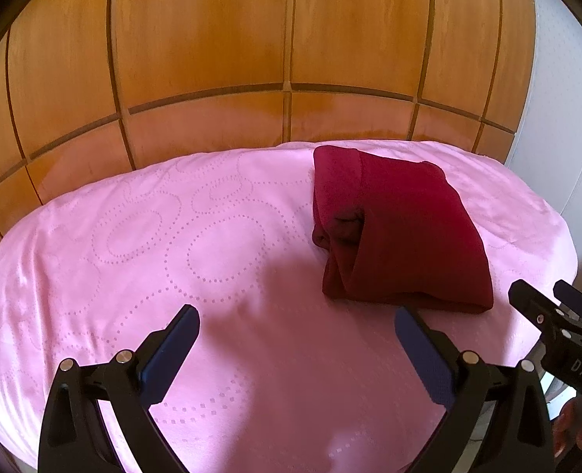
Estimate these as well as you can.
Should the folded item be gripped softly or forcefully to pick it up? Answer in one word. Softly
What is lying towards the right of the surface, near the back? It is a folded dark red piece of fabric.
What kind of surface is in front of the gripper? It is a flat surface covered with a pale pink cloth.
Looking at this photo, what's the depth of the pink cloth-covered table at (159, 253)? 275 mm
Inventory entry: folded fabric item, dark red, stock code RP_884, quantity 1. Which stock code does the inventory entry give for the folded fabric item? The stock code is RP_884.
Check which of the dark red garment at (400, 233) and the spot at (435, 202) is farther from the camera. the spot at (435, 202)
